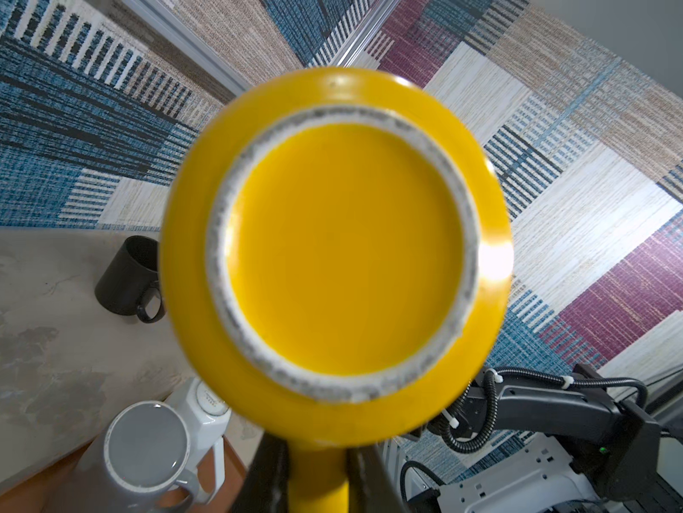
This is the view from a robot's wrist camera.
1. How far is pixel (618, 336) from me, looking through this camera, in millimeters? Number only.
650
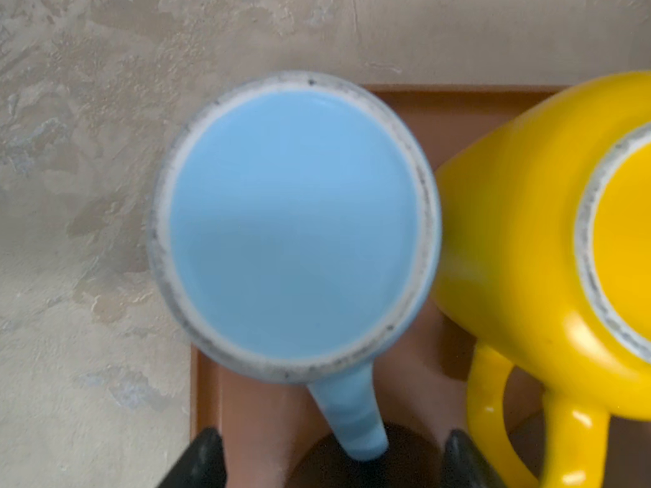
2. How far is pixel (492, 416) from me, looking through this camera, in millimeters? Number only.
161
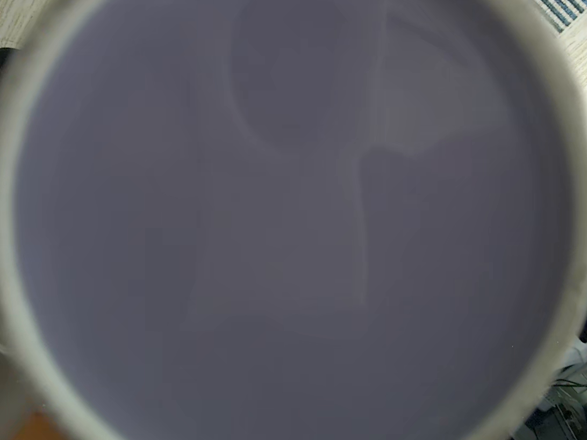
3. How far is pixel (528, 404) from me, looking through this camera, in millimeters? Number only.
52
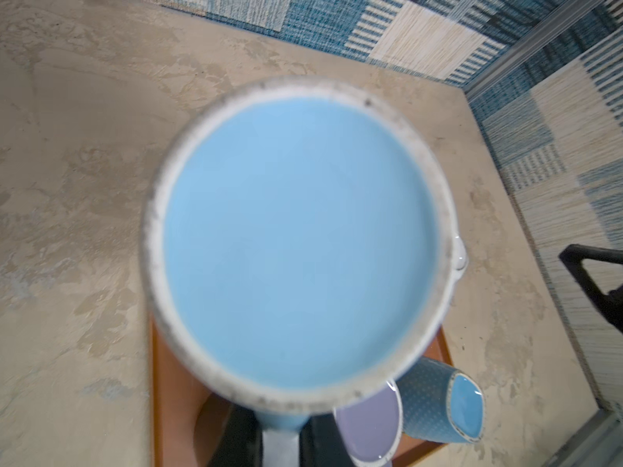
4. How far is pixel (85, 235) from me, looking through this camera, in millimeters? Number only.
237
